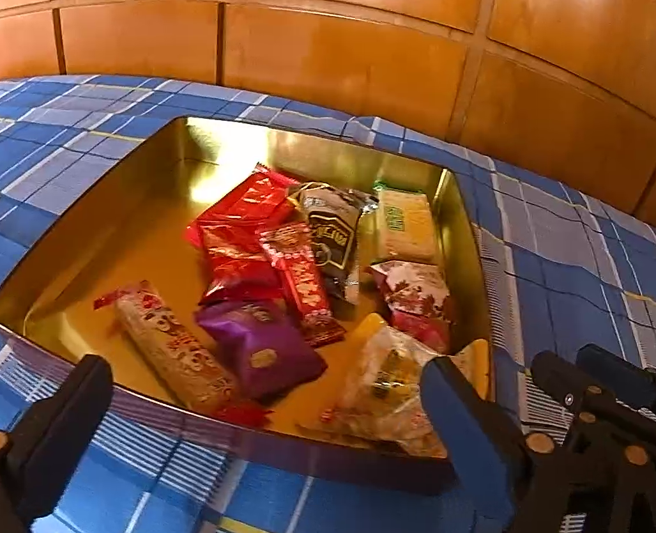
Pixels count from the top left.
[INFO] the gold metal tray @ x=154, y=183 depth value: 33.5 centimeters
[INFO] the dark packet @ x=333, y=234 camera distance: 28.6 centimeters
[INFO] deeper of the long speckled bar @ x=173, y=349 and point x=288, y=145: point x=288, y=145
